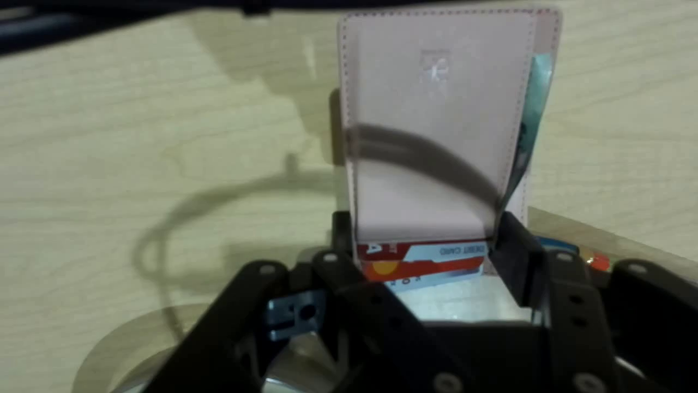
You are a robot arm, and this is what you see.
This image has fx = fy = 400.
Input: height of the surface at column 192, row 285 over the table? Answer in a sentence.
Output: It's 0.0 cm up.
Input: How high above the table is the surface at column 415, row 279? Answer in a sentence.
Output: Its height is 6.4 cm.
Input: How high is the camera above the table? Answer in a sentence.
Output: It's 21.2 cm up.
